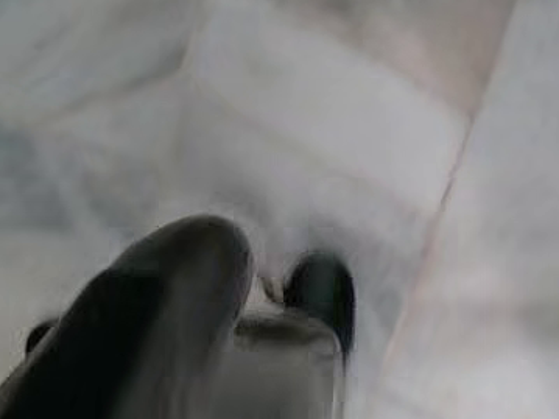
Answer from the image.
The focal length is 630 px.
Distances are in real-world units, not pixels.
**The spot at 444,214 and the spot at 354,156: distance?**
10.8 cm

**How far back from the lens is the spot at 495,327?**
60.4 cm

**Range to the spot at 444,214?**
61.9 cm

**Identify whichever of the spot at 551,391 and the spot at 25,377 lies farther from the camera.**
the spot at 551,391

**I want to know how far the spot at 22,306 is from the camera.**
69.9 cm

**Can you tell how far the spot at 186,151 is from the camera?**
67.4 cm

